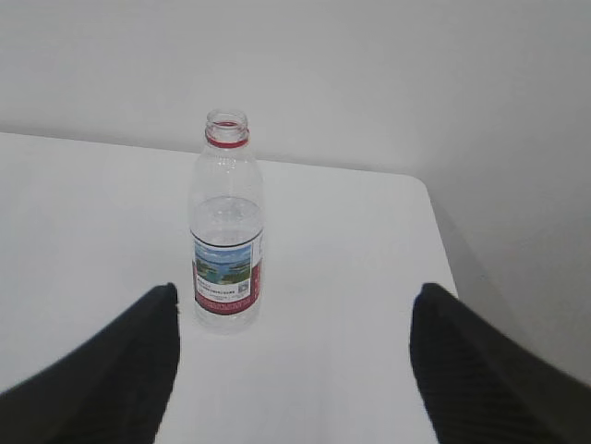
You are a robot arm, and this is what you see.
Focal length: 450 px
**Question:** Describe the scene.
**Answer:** A clear plastic bottle with no cap and a colorful label stands upright on a plain white surface. The background is a plain pale grey, and two dark, blurry gripper fingers reach in from the bottom corners. Nothing else is on the surface.

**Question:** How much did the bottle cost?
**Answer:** The photo can't show what the bottle cost.

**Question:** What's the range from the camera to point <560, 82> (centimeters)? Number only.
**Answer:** 58.7

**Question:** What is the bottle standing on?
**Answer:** A white, flat surface.

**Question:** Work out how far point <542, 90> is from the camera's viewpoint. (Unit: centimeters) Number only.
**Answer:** 59.4

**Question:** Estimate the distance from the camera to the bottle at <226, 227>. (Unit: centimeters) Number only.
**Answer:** 35.6

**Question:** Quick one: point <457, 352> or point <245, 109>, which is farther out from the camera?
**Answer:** point <245, 109>

